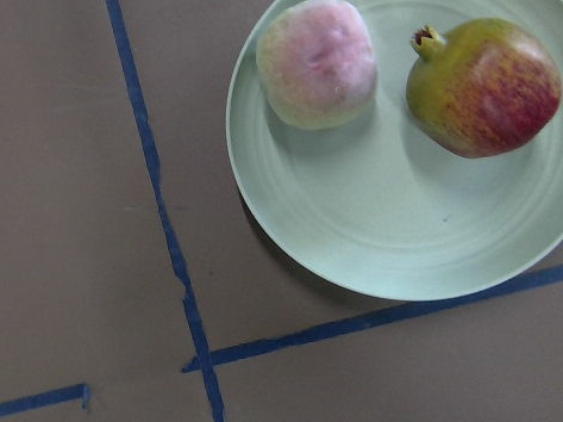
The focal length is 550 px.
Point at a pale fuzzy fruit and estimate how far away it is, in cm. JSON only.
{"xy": [316, 57], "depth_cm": 31.1}
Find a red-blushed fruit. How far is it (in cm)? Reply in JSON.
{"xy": [482, 81], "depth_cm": 28.7}
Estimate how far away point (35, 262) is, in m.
0.417
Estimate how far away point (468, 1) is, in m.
0.357
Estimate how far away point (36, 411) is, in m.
0.411
